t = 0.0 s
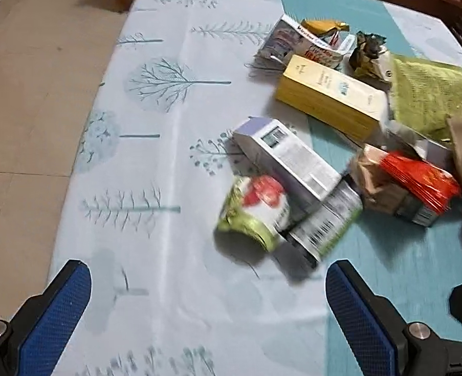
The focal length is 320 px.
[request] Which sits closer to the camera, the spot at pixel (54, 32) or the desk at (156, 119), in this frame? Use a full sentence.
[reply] Between the desk at (156, 119) and the spot at pixel (54, 32), the nearer to the camera turns out to be the desk at (156, 119).
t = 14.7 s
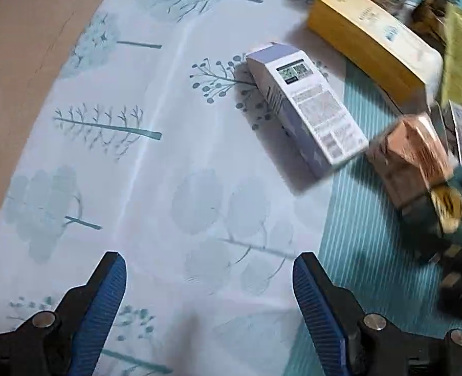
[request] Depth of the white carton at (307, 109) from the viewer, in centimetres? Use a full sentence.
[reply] The camera is separated from the white carton at (307, 109) by 18.7 cm.
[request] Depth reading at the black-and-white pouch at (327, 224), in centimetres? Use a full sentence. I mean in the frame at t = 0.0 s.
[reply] Measured from the camera, the black-and-white pouch at (327, 224) is 22.8 cm away.
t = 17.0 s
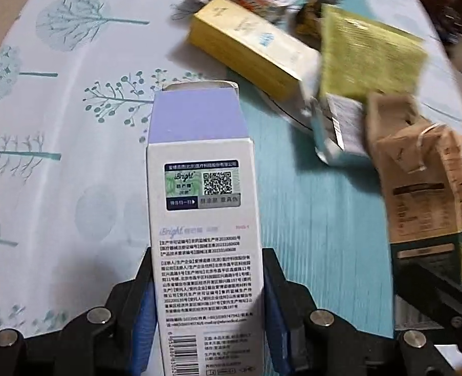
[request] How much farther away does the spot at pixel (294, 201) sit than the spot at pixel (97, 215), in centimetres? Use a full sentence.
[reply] Relative to the camera, the spot at pixel (294, 201) is deeper than the spot at pixel (97, 215) by 4.6 cm.
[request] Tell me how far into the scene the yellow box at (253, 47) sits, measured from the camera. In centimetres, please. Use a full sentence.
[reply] The depth of the yellow box at (253, 47) is 24.5 cm.
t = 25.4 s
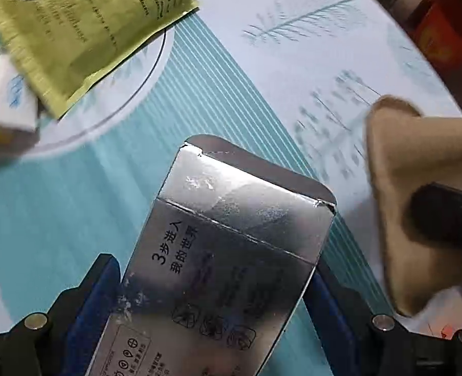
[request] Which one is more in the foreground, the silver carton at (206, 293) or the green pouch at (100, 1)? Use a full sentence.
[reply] Between the green pouch at (100, 1) and the silver carton at (206, 293), the nearer to the camera turns out to be the silver carton.
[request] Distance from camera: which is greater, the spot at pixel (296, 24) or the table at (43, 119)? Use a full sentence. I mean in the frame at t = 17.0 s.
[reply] Measured from the camera, the farther of the spot at pixel (296, 24) and the table at (43, 119) is the spot at pixel (296, 24).
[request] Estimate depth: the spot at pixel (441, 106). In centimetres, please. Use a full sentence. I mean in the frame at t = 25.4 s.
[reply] The spot at pixel (441, 106) sits 22.7 cm from the camera.
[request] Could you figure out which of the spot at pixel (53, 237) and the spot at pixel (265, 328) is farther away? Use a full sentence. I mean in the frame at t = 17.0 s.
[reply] From the camera's viewpoint, the farther of the spot at pixel (53, 237) and the spot at pixel (265, 328) is the spot at pixel (53, 237).
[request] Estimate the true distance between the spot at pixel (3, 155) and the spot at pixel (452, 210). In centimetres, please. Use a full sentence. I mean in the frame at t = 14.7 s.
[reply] In the real scene, the spot at pixel (3, 155) and the spot at pixel (452, 210) are separated by 110.4 cm, point to point.
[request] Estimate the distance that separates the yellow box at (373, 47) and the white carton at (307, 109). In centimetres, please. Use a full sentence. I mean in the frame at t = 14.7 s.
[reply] The straight-line distance between the yellow box at (373, 47) and the white carton at (307, 109) is 9.3 cm.
